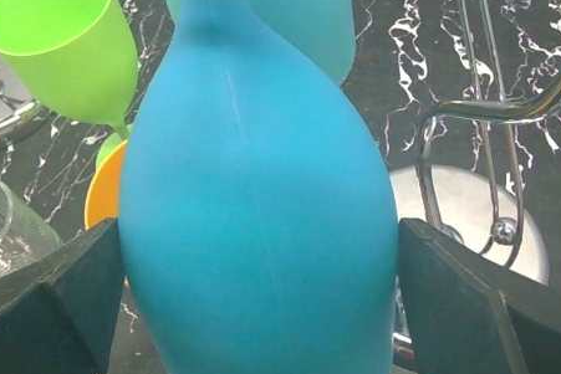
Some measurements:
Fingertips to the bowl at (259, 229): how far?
0.040 meters
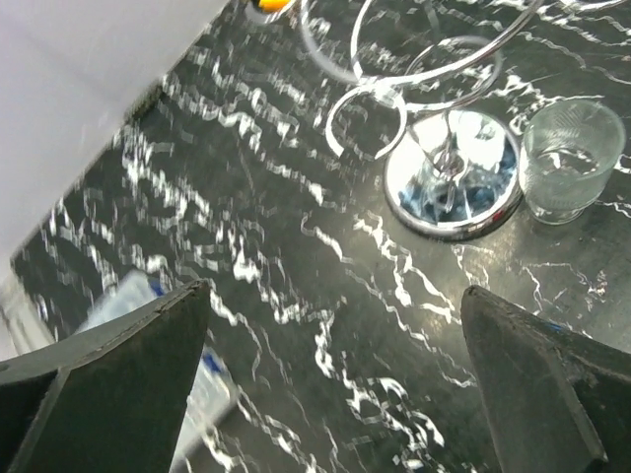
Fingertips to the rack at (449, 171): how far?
0.329 meters
